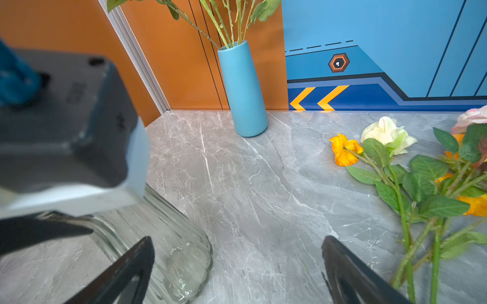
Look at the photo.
Question: On which side of the bright green stem at pixel x=433, y=293 does the gripper appear in the picture, right or left?
Answer: left

Question: is the gripper left of the vase at pixel x=242, y=86?
Answer: Yes

Question: If the gripper moves 26in straight forward, do its fingertips overshoot the position level with the vase at pixel x=242, y=86?
Answer: Yes

